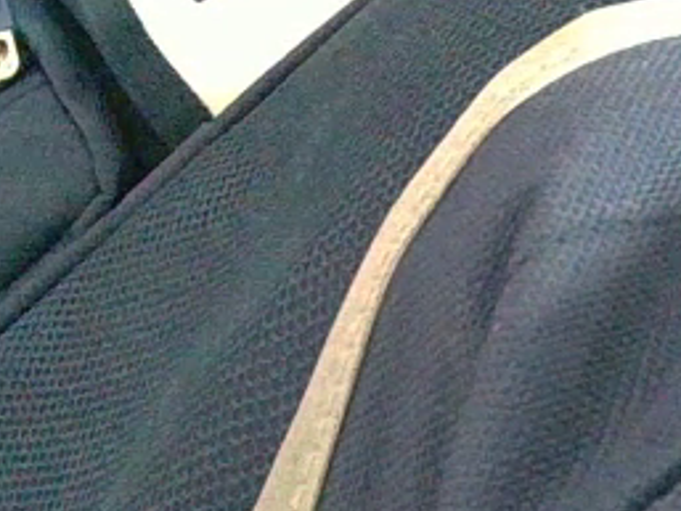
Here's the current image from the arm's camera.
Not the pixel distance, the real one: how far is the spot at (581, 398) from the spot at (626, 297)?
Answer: roughly 1.4cm
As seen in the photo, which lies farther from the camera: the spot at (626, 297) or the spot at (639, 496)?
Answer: the spot at (626, 297)
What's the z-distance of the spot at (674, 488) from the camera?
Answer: roughly 8.0cm
